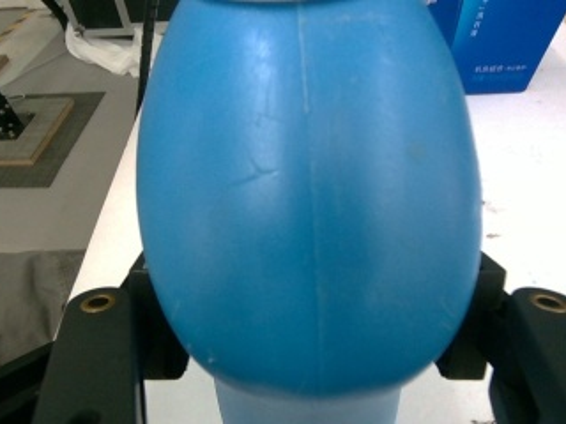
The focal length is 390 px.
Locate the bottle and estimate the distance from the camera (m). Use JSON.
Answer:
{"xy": [305, 196], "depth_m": 0.053}

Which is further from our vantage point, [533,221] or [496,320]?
[533,221]

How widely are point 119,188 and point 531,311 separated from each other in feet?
1.03

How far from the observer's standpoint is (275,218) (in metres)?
0.05

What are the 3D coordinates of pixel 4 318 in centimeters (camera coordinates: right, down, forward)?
(-24.5, 9.4, 32.3)

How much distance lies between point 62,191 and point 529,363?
1431 millimetres

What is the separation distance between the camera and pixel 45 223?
116.9 centimetres

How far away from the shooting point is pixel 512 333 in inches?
2.80

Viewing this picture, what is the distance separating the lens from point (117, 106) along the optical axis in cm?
158.6

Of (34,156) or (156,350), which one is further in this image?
(34,156)

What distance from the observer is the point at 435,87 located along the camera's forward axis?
5.9 cm

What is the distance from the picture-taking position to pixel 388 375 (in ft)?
0.20

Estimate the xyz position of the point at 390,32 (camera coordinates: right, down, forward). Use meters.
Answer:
(0.016, -0.026, 0.057)

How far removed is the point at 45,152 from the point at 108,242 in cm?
137.0

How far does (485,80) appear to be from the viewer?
377 millimetres

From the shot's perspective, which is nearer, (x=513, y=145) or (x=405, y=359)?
(x=405, y=359)

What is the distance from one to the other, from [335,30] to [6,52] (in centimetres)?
259.6

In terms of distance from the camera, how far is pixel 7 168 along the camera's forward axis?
4.403ft
